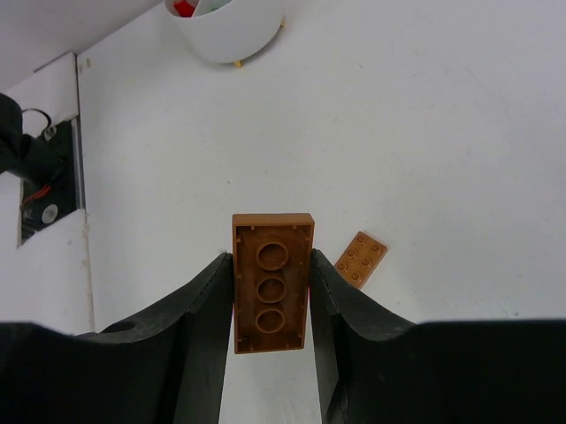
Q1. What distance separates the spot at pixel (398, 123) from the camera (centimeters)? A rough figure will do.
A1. 38

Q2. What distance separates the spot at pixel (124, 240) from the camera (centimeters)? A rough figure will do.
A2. 45

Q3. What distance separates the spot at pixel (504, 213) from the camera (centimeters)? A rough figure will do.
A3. 31

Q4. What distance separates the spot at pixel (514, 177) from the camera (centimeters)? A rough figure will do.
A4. 31

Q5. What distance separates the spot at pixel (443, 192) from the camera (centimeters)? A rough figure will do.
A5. 33

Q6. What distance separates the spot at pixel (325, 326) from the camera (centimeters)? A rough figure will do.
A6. 9

